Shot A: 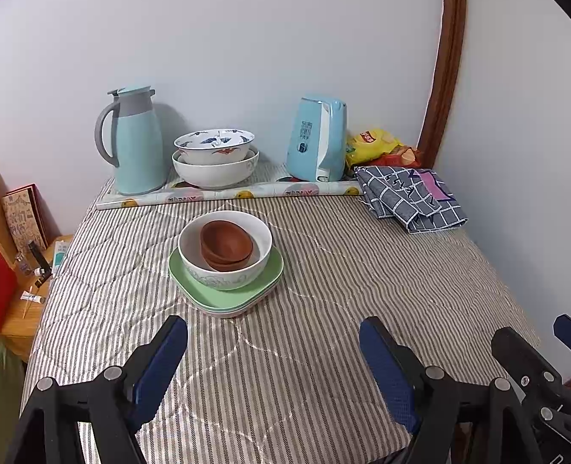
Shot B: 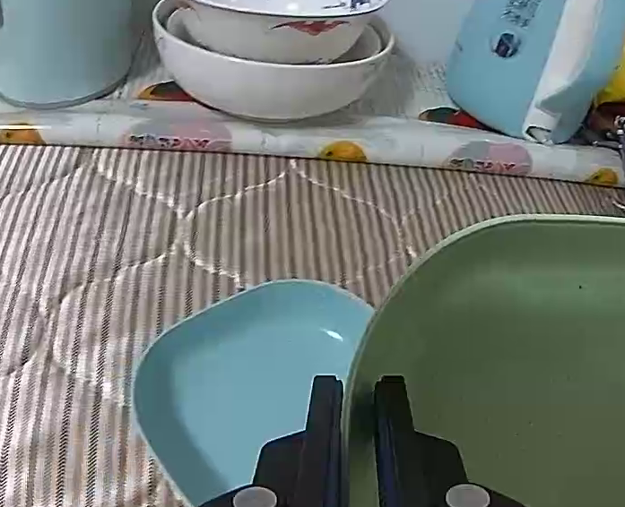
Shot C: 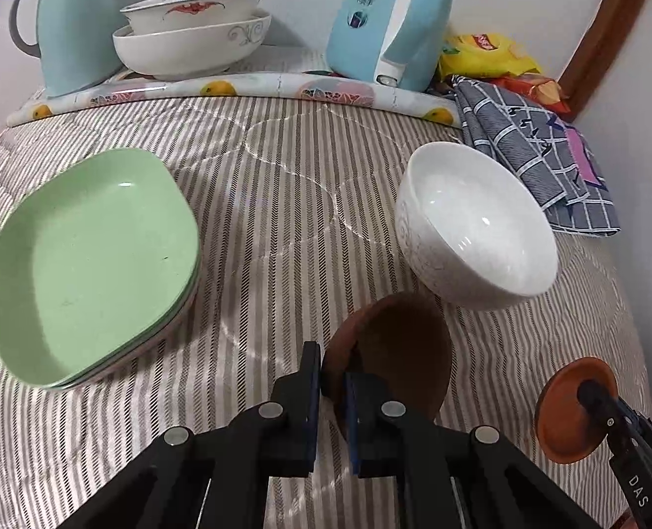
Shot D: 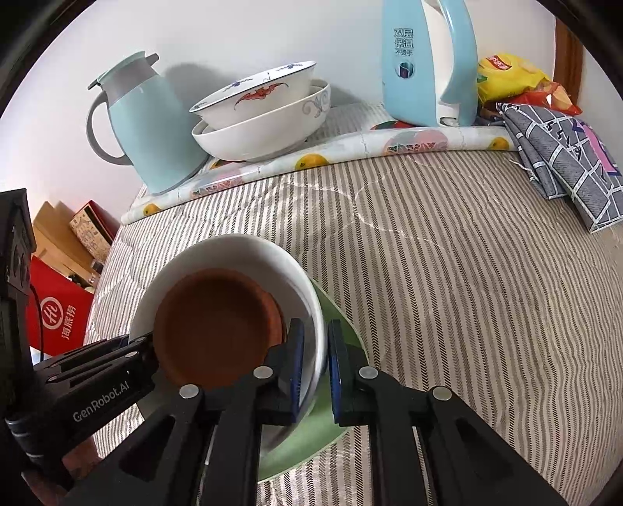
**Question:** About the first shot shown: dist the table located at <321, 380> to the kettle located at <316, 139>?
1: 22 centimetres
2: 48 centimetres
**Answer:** 2

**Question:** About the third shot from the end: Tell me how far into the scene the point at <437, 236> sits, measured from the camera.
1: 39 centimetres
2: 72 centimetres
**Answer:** 1

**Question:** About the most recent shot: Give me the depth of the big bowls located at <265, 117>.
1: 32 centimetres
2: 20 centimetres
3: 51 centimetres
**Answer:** 2

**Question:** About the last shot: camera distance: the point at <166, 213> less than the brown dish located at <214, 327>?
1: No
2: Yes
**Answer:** 1

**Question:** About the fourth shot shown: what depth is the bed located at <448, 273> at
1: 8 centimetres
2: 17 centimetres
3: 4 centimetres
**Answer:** 2

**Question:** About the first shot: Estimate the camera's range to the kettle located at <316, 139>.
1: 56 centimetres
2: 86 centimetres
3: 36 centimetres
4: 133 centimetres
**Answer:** 1

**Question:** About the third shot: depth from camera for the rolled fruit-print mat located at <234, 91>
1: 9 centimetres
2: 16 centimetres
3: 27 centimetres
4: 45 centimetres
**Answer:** 3

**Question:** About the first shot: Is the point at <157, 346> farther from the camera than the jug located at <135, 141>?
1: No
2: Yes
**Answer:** 1

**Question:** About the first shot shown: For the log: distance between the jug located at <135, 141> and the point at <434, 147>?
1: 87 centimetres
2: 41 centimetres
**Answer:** 1

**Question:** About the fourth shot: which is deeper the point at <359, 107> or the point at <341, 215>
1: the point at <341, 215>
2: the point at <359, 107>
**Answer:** 2

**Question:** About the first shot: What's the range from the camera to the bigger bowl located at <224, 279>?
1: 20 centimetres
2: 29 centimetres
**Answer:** 2

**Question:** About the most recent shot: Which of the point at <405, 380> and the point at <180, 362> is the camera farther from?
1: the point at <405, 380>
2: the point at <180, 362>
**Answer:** 1

